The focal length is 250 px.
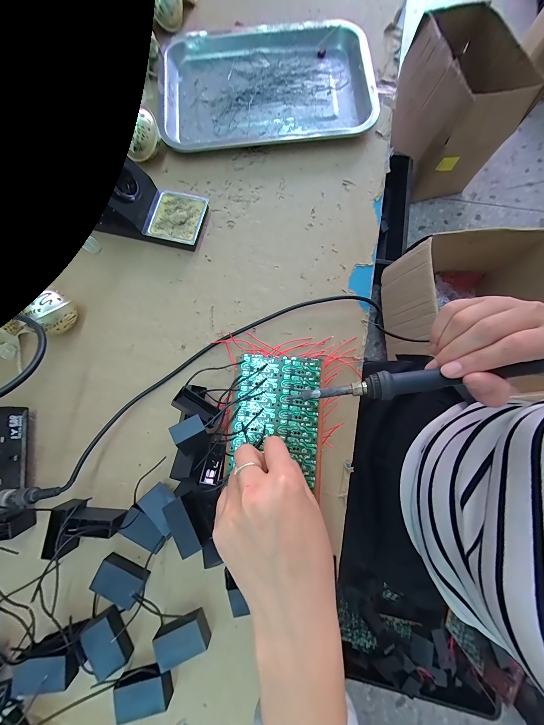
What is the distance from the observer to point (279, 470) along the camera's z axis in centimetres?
17.7

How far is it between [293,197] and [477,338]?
298mm

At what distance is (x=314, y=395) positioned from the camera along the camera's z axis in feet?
0.722

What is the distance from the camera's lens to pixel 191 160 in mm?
368

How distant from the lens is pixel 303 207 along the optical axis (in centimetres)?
35.1

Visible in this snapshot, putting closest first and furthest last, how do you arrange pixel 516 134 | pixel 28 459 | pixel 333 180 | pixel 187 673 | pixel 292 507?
pixel 292 507 < pixel 187 673 < pixel 28 459 < pixel 333 180 < pixel 516 134

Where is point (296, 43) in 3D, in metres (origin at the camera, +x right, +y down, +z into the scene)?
(0.038, -0.490, 0.391)

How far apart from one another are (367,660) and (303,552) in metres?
0.773

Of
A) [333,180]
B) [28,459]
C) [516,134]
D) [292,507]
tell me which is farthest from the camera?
[516,134]

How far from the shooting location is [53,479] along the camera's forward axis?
292 millimetres

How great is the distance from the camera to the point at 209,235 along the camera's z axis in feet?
1.140

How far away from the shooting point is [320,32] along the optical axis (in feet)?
1.245

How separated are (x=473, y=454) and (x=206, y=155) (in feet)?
1.693

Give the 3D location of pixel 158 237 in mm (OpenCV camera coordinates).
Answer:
(-148, -164, 332)

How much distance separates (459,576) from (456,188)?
1.543 meters

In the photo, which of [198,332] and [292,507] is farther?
[198,332]

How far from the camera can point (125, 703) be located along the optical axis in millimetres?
240

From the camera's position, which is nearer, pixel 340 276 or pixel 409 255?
pixel 340 276

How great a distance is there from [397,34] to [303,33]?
15.1cm

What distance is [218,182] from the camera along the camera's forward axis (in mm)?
361

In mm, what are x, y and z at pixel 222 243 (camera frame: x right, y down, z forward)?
(-68, -162, 346)

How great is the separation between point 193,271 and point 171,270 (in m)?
0.029

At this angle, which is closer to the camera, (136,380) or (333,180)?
(136,380)
